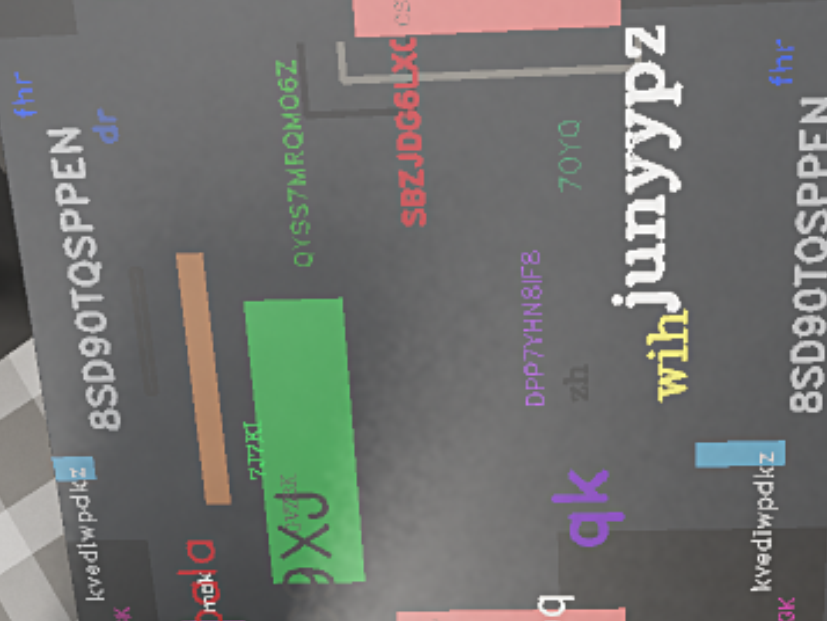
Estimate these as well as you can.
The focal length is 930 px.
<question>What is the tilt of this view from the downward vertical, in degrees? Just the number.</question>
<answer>8</answer>
